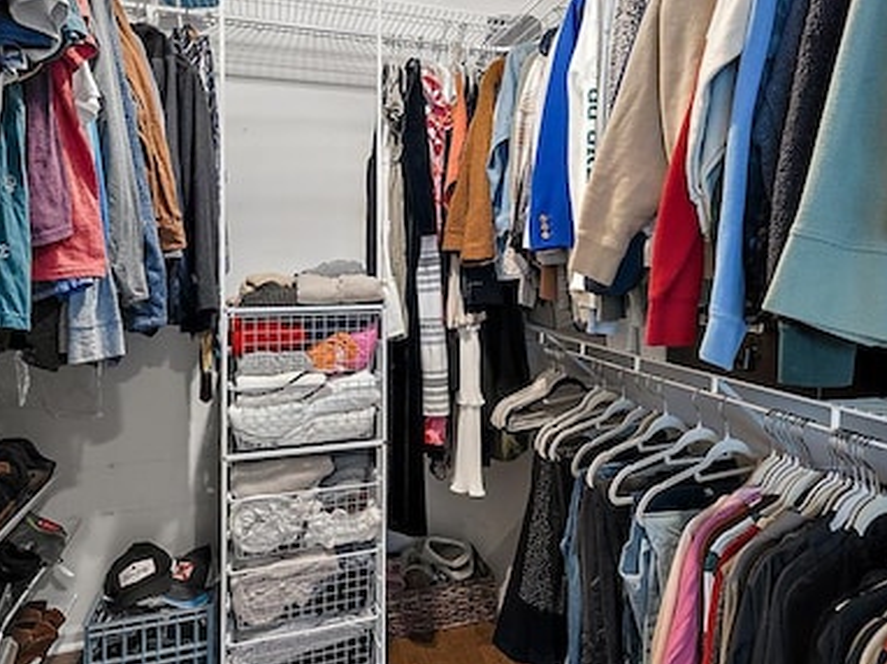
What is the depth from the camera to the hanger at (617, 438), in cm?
157.2
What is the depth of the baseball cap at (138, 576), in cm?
193.2
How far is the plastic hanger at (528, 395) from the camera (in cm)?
188.1
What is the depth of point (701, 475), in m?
1.403
